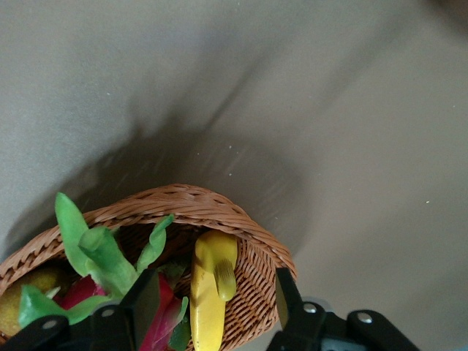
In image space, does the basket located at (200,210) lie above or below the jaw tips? above
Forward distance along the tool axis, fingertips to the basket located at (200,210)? 0.043 metres
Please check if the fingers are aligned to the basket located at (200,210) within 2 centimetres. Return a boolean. false
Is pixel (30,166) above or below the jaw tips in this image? above
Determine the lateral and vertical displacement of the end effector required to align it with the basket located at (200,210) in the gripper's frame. left: 0.014 metres, then up: 0.031 metres
